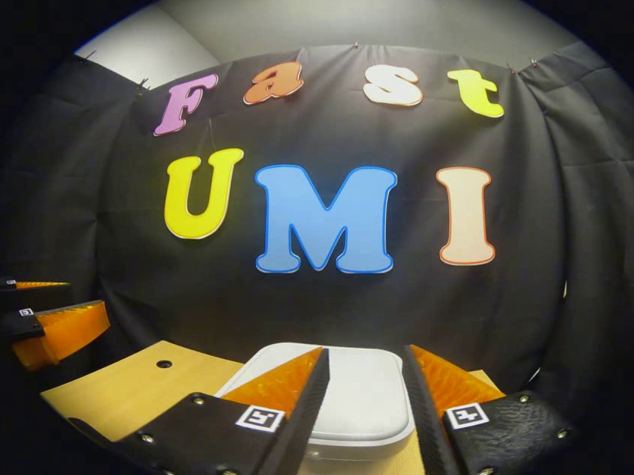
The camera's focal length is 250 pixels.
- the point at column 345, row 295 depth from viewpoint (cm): 56.9
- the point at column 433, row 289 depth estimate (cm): 54.9
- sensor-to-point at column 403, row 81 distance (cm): 57.3
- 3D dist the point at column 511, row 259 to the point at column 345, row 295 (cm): 48.9
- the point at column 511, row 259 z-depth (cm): 51.2
